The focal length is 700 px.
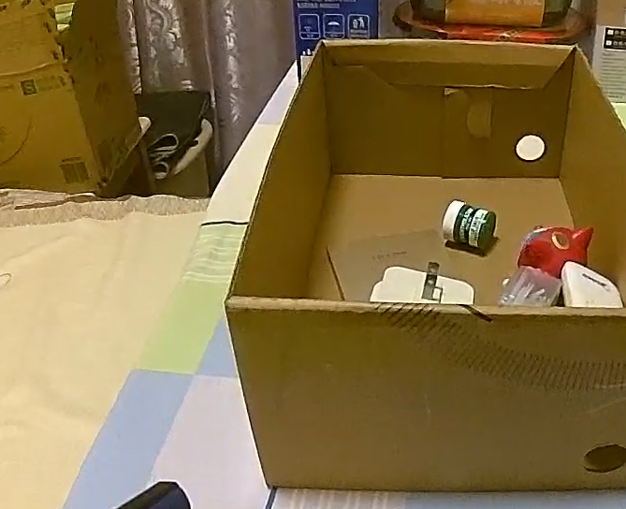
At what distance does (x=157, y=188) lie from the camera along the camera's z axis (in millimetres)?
1633

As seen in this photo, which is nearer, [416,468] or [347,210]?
[416,468]

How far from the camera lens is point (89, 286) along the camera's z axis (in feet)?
3.231

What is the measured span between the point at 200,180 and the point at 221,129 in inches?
8.08

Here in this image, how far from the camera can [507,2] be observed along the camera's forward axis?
0.648 metres

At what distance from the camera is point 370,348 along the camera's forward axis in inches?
11.55

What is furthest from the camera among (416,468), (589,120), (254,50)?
(254,50)

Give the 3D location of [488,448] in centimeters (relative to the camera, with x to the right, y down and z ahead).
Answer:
(8.4, 9.4, 32.3)

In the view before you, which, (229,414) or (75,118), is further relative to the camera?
(75,118)

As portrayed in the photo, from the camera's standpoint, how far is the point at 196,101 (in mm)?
1855

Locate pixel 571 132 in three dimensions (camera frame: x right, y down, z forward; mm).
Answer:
(208, -104, 542)

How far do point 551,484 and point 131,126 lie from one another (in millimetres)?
1280

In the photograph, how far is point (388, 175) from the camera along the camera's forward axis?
61.4 cm

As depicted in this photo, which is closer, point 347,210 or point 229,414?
point 229,414

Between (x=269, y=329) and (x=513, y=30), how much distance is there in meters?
0.506

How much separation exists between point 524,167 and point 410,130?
105mm

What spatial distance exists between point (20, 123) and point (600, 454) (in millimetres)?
1188

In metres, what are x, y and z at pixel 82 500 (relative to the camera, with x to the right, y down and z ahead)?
(-0.136, 0.136, 0.369)

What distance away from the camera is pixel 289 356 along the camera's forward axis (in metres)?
0.302

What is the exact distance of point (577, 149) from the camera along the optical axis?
52.1 centimetres

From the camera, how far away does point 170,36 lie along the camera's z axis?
1.837 meters

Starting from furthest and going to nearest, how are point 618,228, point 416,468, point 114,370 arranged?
point 114,370 > point 618,228 > point 416,468

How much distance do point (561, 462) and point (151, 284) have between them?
735 mm
